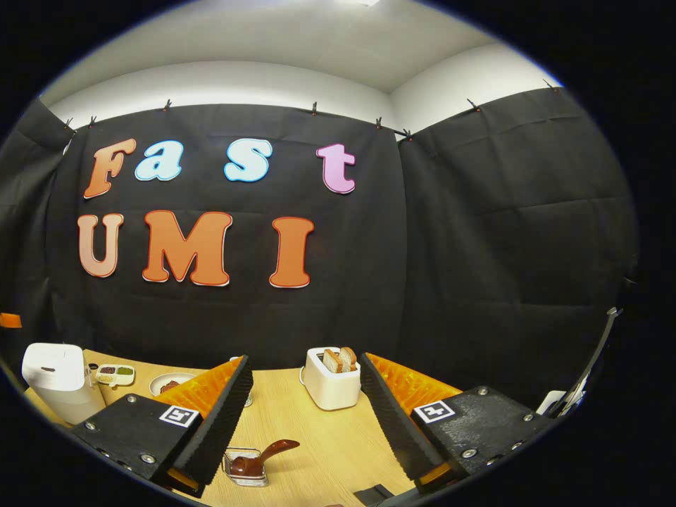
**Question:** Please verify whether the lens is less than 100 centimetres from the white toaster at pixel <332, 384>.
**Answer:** yes

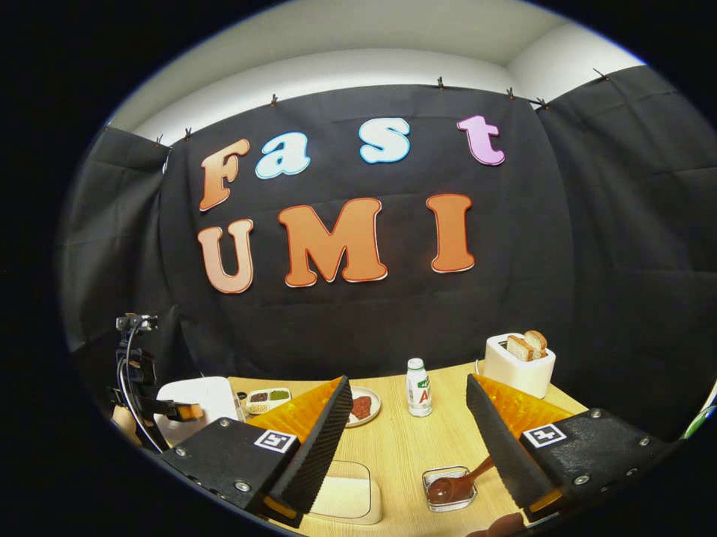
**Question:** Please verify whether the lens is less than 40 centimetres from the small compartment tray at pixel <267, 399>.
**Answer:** no

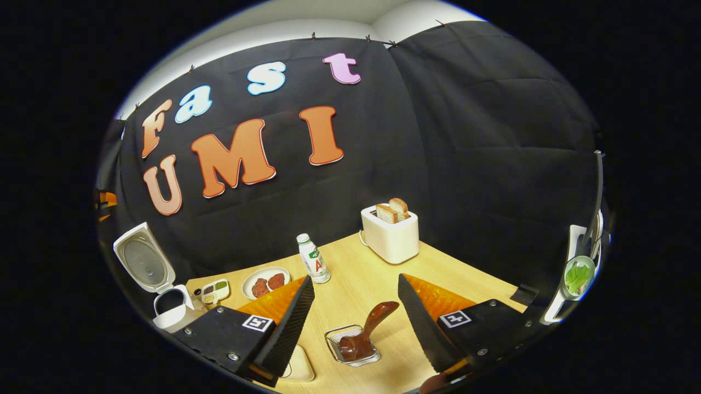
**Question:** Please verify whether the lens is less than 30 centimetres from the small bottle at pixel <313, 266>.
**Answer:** no

